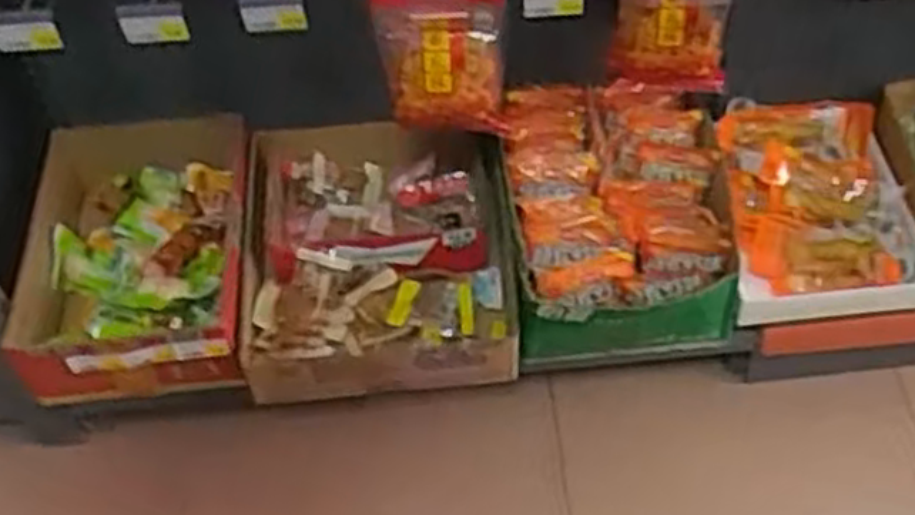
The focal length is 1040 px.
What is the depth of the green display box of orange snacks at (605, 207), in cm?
133.9
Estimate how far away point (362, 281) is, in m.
1.278
